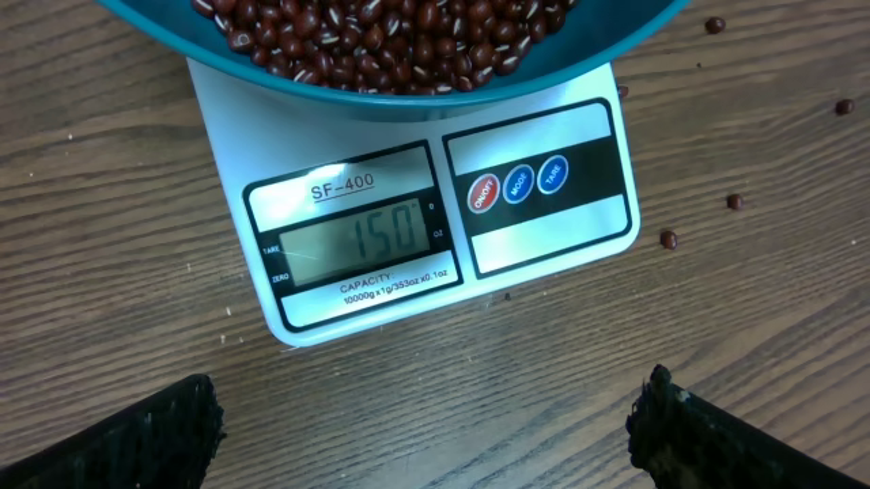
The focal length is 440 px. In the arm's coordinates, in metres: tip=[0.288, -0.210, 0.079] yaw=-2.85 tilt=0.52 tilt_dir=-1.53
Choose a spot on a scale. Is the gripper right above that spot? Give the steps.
Scale: at (400, 216)
Spot straight below the gripper: (404, 336)
Error right in the picture ≈ -0.003 m
Error up in the picture ≈ 0.048 m
Picture right, in the arm's axes = (cos(yaw), sin(yaw)) = (cos(-2.85), sin(-2.85)) = (-0.958, -0.287)
Picture up, in the arm's axes = (-sin(yaw), cos(yaw)) = (0.287, -0.958)
Move = error right · picture right + error up · picture up = -0.003 · (-0.958, -0.287) + 0.048 · (0.287, -0.958) = (0.017, -0.045) m
Target = tip + move = (0.288, -0.210) + (0.017, -0.045) = (0.305, -0.255) m
Length of the move = √(0.017² + (-0.045)²) = 0.048 m
Lined up (within 0.02 m)? 0.048 ≥ 0.02, so no
